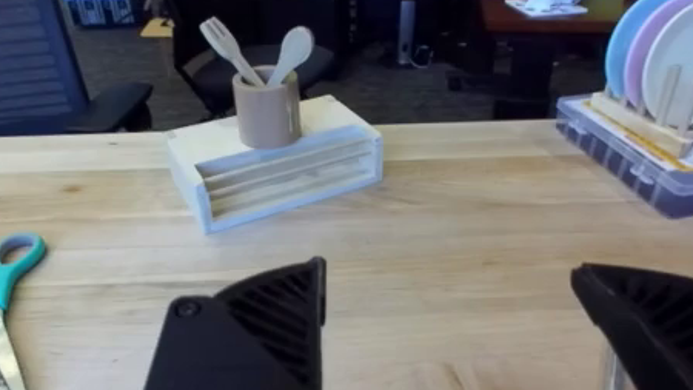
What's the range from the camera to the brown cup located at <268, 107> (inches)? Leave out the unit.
19.1
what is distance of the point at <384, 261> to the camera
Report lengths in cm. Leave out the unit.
43.1
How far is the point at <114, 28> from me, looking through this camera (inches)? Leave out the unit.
149.5
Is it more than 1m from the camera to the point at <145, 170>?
No.
